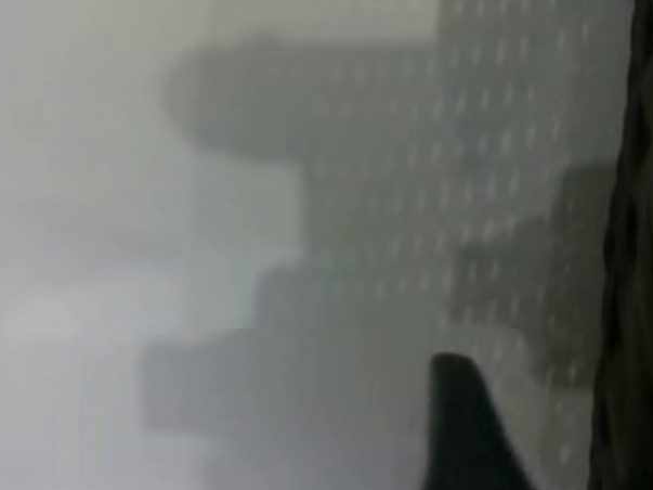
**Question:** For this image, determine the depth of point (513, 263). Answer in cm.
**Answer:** 18.7

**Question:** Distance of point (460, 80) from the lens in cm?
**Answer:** 18.3

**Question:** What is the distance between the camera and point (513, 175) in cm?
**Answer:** 18.5

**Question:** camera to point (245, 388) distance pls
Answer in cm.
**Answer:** 19.3

